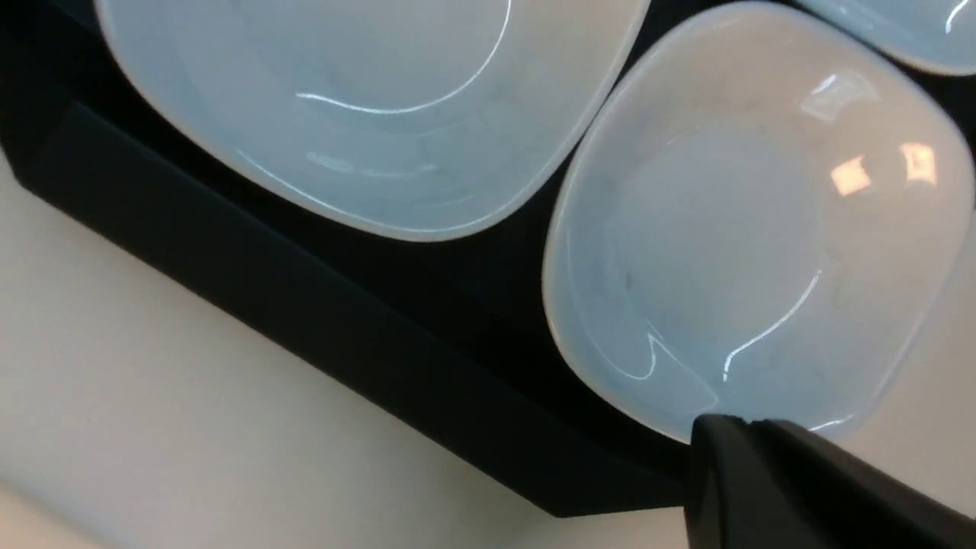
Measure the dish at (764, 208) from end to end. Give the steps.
Real span ≈ 12.5 cm
Opposite edges: (647, 426), (855, 42)
Span in the image = √((855 − 647)² + (426 − 42)²) = 437 px
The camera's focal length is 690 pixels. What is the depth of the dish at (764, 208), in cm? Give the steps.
Depth = focal length × real span / span in the image = 690 × 12.5 / 437 = 19.7 cm
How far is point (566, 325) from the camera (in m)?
0.196
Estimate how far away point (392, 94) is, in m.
0.191
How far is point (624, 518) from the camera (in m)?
0.236
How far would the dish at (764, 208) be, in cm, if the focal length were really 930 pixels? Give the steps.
Depth = focal length × real span / span in the image = 930 × 12.5 / 437 = 26.6 cm
